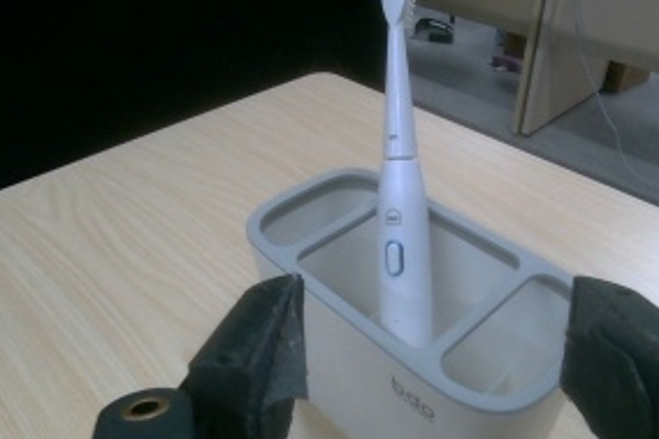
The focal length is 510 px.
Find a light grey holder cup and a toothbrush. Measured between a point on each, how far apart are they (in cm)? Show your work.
Light grey holder cup: pixel (446, 407), depth ≈ 16.6 cm
Toothbrush: pixel (402, 203), depth ≈ 21.8 cm
Difference across the image ≈ 7.6 cm
Depth difference = 21.8 − 16.6 = 5.2 cm
Straight-line distance = √(difference across the image² + depth difference²) = √(7.6² + 5.2²) = 9.2 cm
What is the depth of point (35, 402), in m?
0.29
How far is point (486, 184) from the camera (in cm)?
44.8
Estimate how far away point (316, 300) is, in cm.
19.5
